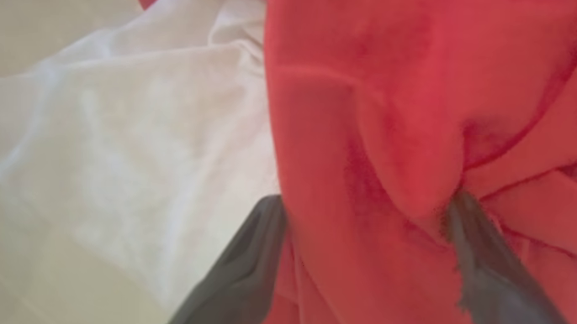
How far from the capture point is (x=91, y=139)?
0.499 feet

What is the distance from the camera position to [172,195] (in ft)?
0.50

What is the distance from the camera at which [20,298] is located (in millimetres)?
163

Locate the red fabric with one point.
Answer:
(432, 77)

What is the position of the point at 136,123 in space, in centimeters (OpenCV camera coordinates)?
(-4.9, -1.3, 15.0)

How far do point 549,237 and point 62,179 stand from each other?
15.3cm

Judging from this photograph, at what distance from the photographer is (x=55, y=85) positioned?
5.93 inches

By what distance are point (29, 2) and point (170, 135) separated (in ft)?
0.18

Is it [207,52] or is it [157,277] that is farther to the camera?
[157,277]

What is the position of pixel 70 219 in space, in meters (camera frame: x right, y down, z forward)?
(-0.073, 0.020, 0.158)

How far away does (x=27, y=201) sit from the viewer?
0.16 m

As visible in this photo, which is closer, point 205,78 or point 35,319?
point 205,78

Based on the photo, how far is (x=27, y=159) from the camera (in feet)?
0.51

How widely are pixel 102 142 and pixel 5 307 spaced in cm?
6.8

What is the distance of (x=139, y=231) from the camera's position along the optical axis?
0.16 m

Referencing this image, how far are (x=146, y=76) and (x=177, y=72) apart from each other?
1.0 centimetres

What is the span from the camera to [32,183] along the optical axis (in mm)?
156

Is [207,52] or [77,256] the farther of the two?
[77,256]
